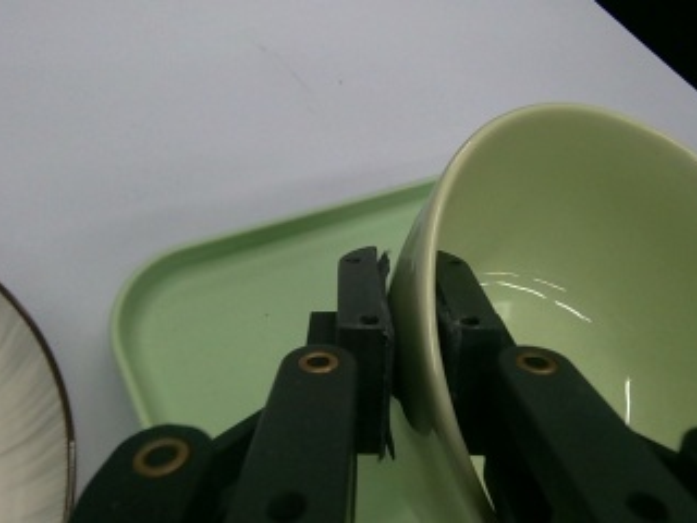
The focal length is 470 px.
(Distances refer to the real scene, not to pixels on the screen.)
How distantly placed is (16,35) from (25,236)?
12.3cm

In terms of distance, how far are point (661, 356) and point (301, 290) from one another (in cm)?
12.7

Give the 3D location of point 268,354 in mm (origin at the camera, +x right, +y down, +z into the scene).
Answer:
(-30, 35, 177)

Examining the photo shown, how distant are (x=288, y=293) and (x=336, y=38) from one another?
0.209 meters

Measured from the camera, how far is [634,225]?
0.133 m

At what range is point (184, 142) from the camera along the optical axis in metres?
0.224

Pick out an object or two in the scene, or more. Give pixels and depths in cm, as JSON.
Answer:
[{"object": "green bowl", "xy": [608, 284], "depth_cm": 14.5}]

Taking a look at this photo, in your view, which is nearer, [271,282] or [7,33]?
[271,282]

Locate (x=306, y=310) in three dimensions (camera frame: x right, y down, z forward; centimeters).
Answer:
(-1.7, 2.0, 19.2)

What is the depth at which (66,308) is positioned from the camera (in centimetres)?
16.5

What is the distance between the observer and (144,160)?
21.1cm

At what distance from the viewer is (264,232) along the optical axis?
198mm

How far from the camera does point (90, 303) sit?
168 mm

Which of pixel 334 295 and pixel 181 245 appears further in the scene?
pixel 334 295

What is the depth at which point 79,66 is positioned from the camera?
231 mm

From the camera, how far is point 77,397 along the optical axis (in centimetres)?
15.0

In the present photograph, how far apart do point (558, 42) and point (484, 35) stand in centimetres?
9.4

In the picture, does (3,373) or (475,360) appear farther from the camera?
(3,373)
